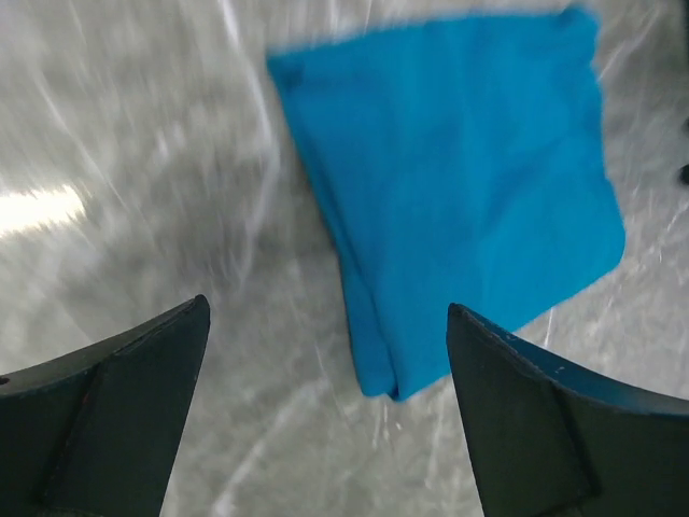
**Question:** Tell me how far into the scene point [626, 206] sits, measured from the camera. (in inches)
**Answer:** 15.1 inches

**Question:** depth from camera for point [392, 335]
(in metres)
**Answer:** 0.244 metres

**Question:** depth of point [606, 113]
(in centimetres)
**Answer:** 35.5 centimetres

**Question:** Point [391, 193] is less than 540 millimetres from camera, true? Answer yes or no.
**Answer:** Yes

